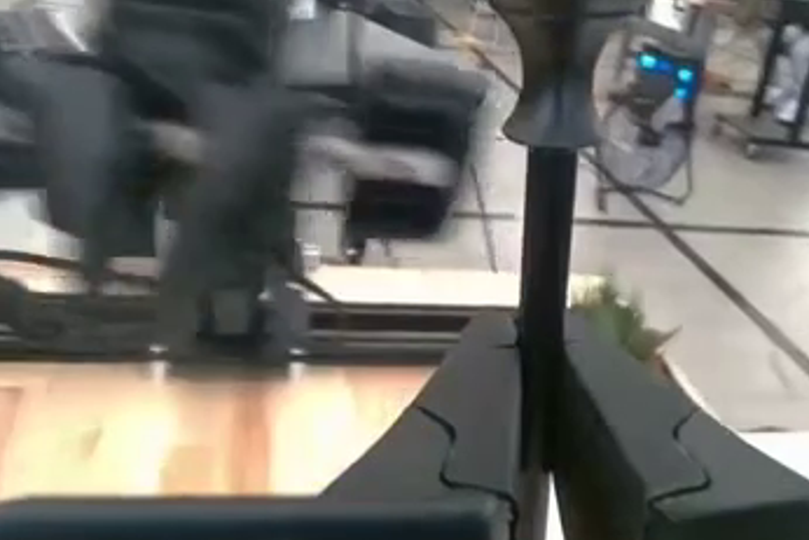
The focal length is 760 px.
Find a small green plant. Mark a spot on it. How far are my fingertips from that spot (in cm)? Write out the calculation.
Where the fingertips would meet: pixel (533, 342), depth ≈ 10.9 cm
Small green plant: pixel (611, 312), depth ≈ 55.6 cm
Forward = object depth - fingertip depth = 55.6 - 10.9 = 44.7 cm
Right of the fingertips ≈ 10.1 cm
Down from the fingertips ≈ 5.4 cm
Total distance = √(forward² + right² + down²) = √(44.7² + 10.1² + 5.4²) = 46.1 cm
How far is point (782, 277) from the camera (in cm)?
301.7
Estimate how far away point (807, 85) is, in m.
4.533
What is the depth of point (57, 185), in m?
0.199
